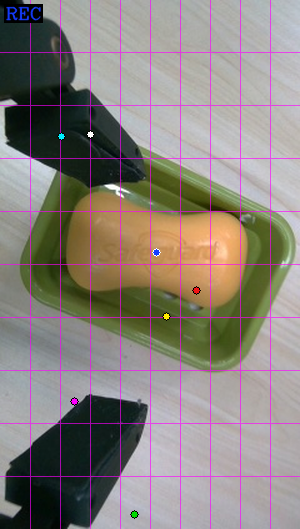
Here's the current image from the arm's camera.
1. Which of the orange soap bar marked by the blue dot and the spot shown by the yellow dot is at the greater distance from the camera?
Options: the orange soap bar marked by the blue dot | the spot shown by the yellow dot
the spot shown by the yellow dot
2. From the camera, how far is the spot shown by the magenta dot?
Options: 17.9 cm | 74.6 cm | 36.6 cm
17.9 cm
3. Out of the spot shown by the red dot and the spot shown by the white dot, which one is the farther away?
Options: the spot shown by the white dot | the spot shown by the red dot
the spot shown by the red dot
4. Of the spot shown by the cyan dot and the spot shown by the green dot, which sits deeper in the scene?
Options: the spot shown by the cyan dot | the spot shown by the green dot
the spot shown by the green dot
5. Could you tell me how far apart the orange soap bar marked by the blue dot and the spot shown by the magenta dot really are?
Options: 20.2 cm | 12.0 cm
12.0 cm
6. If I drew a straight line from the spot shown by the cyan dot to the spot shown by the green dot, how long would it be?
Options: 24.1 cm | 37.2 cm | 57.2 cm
24.1 cm
